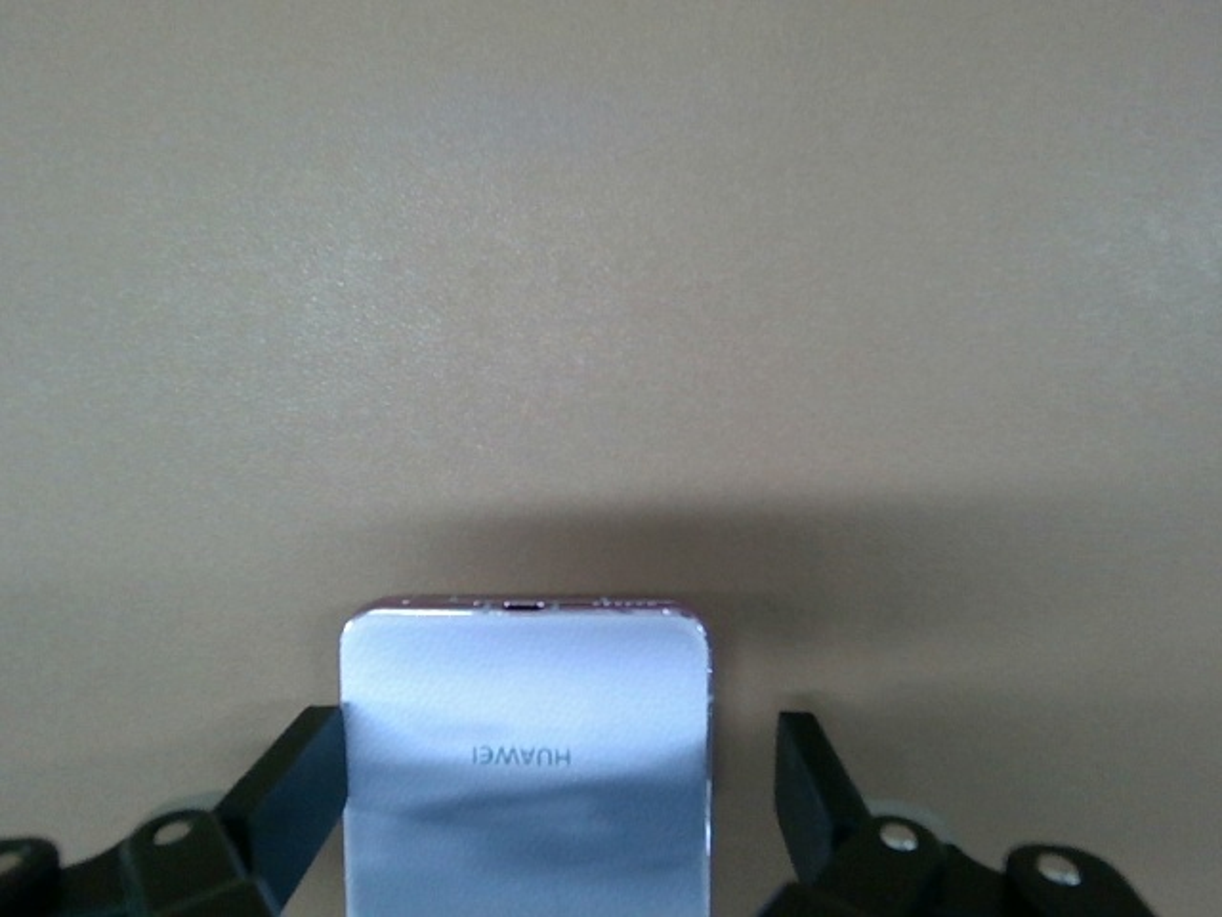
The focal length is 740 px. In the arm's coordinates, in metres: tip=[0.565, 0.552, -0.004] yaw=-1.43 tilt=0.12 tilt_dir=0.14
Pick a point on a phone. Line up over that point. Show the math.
Phone: at (527, 734)
Where the gripper would land: (567, 730)
Offset right in the picture ~ -0.006 m
Offset up in the picture ~ 0.005 m
Picture right, in the arm's axes = (cos(yaw), sin(yaw)) = (cos(-1.43), sin(-1.43)) = (0.140, -0.990)
Picture up, in the arm's axes = (-sin(yaw), cos(yaw)) = (0.990, 0.140)
Move = offset right * picture right + offset up * picture up = -0.006 * (0.140, -0.990) + 0.005 * (0.990, 0.140) = (0.004, 0.007) m
Target = tip + move = (0.565, 0.552) + (0.004, 0.007) = (0.569, 0.559) m
Distance to move = sqrt(0.004**2 + 0.007**2) = 0.008 m
Lined up before moving (within 0.02 m)? 0.008 < 0.02, so yes
